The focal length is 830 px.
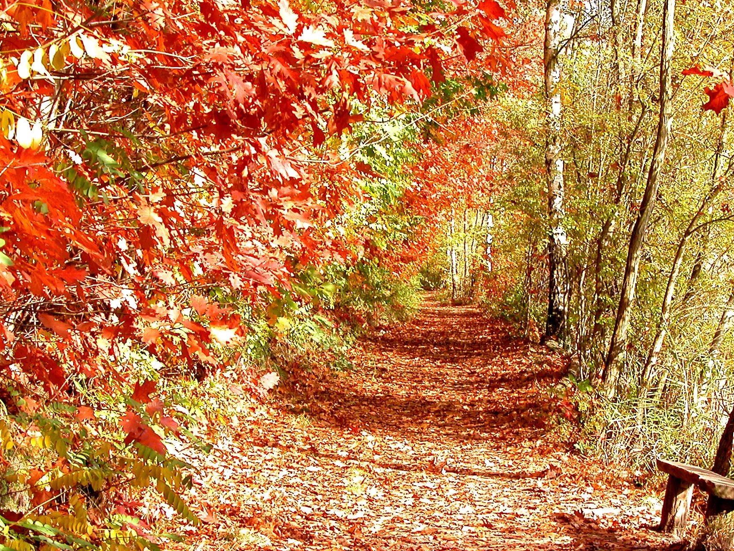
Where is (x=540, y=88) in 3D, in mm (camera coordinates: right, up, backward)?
(3348, 3580, -16090)

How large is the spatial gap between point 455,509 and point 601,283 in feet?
20.7

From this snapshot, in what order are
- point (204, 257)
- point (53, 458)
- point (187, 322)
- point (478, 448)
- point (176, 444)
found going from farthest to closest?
point (478, 448), point (176, 444), point (53, 458), point (204, 257), point (187, 322)

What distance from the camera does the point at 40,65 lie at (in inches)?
97.0

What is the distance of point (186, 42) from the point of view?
346 cm

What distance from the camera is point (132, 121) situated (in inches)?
195

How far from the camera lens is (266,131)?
3.45 m

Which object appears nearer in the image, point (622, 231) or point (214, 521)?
point (214, 521)

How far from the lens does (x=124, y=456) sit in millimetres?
5345

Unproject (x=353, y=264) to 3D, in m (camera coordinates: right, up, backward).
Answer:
(-0.24, 0.18, -14.46)

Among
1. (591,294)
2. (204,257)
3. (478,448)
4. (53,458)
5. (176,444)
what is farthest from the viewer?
(591,294)

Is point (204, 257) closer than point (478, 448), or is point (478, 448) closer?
point (204, 257)

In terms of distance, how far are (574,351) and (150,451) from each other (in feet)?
43.7

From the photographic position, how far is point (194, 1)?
12.2 feet

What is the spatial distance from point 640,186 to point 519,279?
10973 mm

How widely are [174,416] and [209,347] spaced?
644 mm

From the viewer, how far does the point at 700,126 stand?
454 inches

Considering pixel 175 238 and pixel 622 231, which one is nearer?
pixel 175 238

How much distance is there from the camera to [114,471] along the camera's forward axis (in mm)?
4590

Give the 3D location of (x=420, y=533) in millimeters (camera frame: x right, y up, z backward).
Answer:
(478, -2310, -7330)

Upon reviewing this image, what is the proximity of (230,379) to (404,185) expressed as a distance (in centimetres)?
628

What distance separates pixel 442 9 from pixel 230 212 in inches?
324

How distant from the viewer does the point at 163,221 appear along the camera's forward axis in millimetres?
4081
